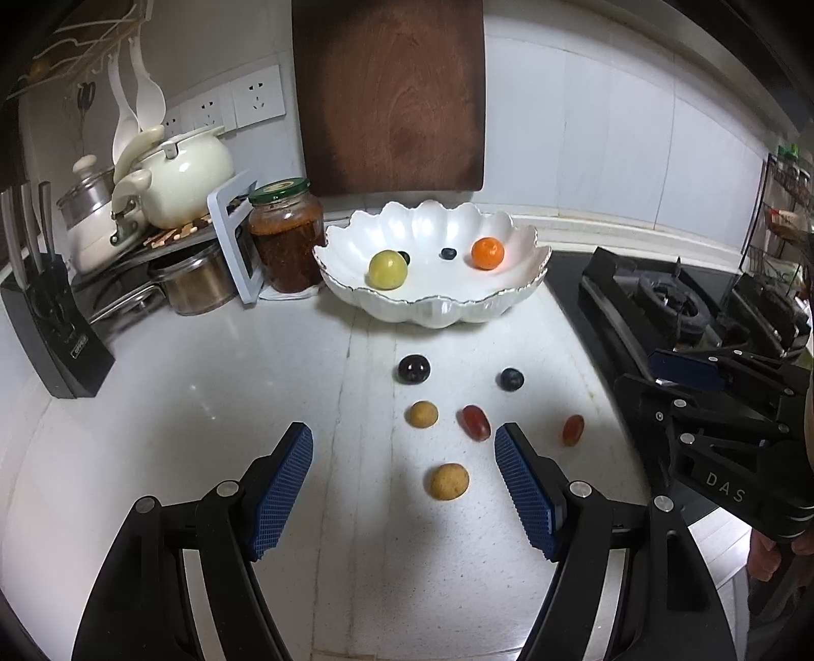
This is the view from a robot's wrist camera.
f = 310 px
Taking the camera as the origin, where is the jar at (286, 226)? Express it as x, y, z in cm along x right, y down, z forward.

[-13.9, -14.2, 33.6]

